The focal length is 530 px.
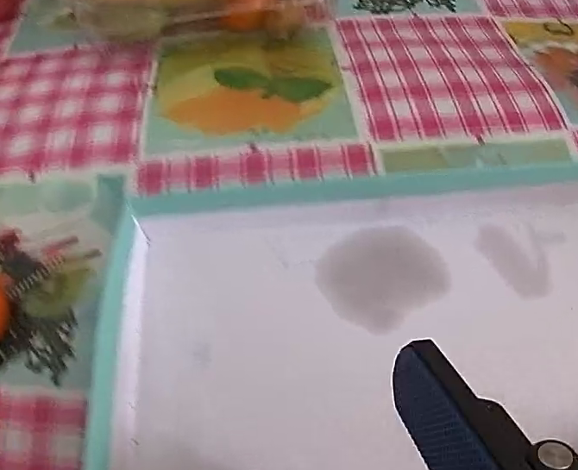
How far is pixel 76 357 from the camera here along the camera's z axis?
220 millimetres

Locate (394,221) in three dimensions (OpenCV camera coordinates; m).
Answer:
(0.051, -0.006, 0.250)

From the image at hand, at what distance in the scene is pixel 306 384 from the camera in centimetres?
21.1

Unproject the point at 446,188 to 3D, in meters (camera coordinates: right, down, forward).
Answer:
(0.074, -0.020, 0.238)

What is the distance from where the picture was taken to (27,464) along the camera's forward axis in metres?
0.192

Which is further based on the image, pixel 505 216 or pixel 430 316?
pixel 505 216

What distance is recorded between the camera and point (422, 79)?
300mm

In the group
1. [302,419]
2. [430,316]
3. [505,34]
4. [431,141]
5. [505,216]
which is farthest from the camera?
[505,34]

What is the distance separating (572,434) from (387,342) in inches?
3.77

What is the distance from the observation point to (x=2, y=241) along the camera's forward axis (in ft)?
0.822

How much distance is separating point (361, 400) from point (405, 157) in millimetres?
125

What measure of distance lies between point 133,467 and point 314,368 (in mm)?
84

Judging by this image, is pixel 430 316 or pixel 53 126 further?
pixel 53 126

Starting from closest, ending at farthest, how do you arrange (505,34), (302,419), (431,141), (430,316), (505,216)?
(302,419) < (430,316) < (505,216) < (431,141) < (505,34)

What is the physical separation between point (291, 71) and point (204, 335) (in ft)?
0.557

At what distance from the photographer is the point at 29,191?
264 millimetres

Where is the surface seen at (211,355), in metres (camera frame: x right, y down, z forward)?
(-0.031, 0.051, 0.218)

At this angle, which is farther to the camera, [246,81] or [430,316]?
[246,81]

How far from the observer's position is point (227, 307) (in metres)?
0.229

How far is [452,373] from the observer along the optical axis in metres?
0.097

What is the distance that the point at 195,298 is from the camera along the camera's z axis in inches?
9.11

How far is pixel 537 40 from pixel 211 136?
9.62 inches

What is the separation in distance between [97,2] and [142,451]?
241 mm
